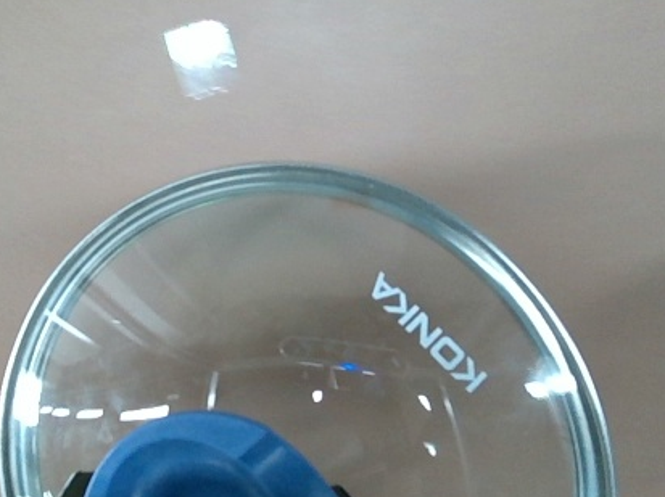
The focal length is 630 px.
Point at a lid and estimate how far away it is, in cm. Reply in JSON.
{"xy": [313, 301], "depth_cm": 30.4}
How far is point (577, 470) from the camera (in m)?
0.172
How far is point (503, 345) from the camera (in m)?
0.292
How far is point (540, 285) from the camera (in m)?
0.298
